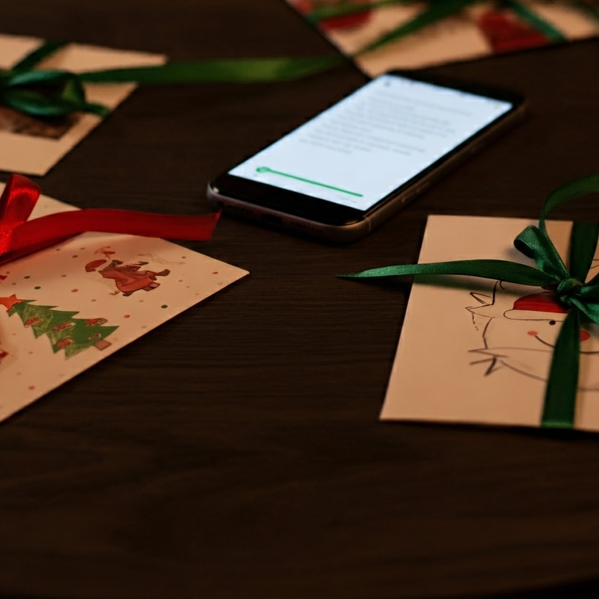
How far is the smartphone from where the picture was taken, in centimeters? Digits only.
60.3
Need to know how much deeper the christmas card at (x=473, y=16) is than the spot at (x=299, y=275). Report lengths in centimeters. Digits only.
17.8
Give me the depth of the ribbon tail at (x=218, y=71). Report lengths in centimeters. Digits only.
66.4
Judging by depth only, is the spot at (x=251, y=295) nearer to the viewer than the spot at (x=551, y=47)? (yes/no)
Yes.
